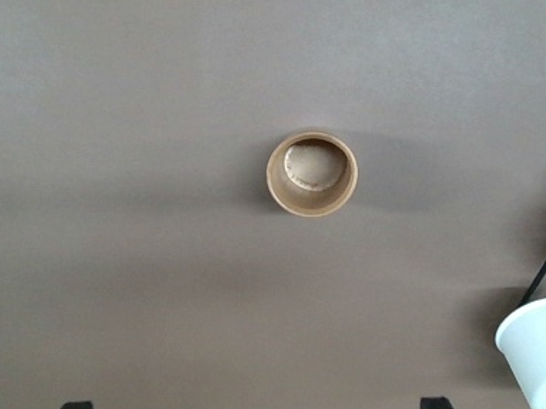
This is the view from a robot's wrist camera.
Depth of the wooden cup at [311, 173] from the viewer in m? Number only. 0.606
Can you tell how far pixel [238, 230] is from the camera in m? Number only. 0.642
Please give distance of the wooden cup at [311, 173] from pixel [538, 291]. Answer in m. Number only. 0.295
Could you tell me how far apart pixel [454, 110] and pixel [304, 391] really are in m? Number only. 0.377
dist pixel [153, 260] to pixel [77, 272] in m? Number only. 0.095
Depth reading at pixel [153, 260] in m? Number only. 0.659
